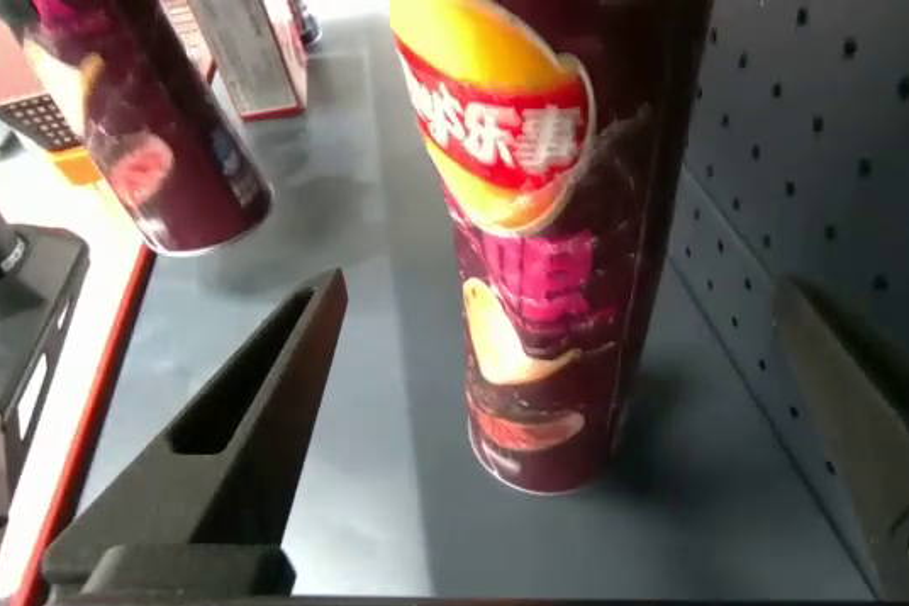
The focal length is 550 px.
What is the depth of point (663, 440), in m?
0.240
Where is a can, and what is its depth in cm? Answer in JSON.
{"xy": [105, 51], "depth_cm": 21.1}
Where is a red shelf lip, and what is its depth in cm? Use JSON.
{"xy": [60, 510], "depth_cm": 22.7}
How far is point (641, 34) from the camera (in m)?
0.091
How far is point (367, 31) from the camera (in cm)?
52.0
